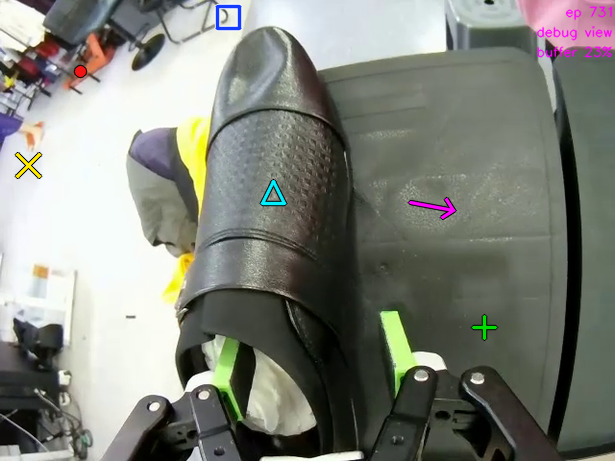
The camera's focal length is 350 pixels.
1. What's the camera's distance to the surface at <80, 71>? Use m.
2.677
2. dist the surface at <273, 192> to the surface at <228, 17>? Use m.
2.319
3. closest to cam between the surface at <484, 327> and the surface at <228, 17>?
surface at <484, 327>
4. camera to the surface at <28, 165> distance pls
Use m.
2.826
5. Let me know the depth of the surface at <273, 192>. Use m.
0.147
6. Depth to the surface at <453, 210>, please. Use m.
0.178
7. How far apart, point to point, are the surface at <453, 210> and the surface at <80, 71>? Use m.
3.812
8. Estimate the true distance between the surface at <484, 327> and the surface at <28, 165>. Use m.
4.172
